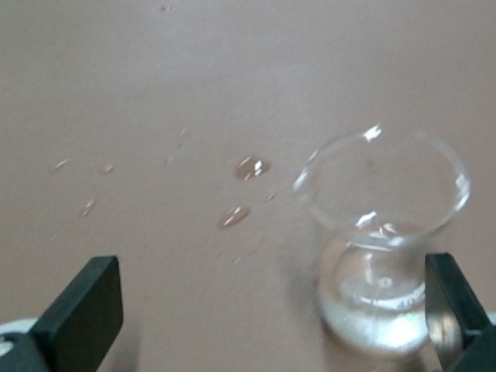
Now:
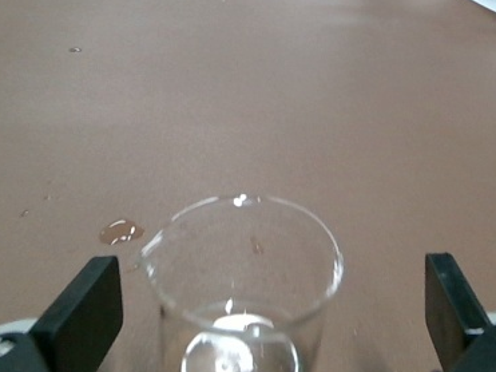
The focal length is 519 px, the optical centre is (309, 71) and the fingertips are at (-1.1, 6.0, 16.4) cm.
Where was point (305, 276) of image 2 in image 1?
[434, 193]
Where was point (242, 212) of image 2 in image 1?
[373, 142]
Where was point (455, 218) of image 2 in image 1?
out of view
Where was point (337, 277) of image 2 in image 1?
[464, 193]
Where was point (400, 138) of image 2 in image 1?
[488, 52]
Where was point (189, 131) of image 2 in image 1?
[286, 71]
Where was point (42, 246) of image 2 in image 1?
[190, 187]
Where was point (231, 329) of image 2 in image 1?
[377, 240]
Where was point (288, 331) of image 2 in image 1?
[427, 240]
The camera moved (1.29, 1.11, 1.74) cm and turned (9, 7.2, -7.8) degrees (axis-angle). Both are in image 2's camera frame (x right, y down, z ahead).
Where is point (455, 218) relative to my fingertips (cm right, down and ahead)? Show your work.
Match in image 1: out of view, so can't triangulate
Estimated depth ≈ 25.6 cm
Right of the camera = (x - centre x) · depth / focal length = (455 - 309) · 25.6 / 519 = 7.2 cm
Down from the camera = (y - centre y) · depth / focal length = (218 - 71) · 25.6 / 519 = 7.3 cm
From the fingertips = (right, down, depth) - fingertips = (7.2, 7.3, 25.6) - (-1.1, 6.0, 16.4) = (8.3, 1.3, 9.2) cm
Between the fingers? no
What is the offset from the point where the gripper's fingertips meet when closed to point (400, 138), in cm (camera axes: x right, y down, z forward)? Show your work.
Match in image 1: (488, 52)
Lens distortion: small
Corrected for the turn = (488, 52) rotated by (-9, -7.2, 7.8) degrees = (415, 153)
Shift in x = 415 - 400 = 15 px
Pixels from centre = 415 - 309 = 106 px
Depth = (focal length · move right - pixels from centre · move ahead) / shift = (519 · 1.29 - 106 · 1.74) / 15 = (669.51 - 184.44) / 15 = 485.07 / 15 = 32.3 cm
Right of the camera = (x - centre x) · depth / focal length = (400 - 309) · 32.3 / 519 = 5.7 cm
Down from the camera = (y - centre y) · depth / focal length = (138 - 71) · 32.3 / 519 = 4.2 cm
From the fingertips = (right, down, depth) - fingertips = (5.7, 4.2, 32.3) - (-1.1, 6.0, 16.4) = (6.8, -1.8, 15.9) cm
Between the fingers? no
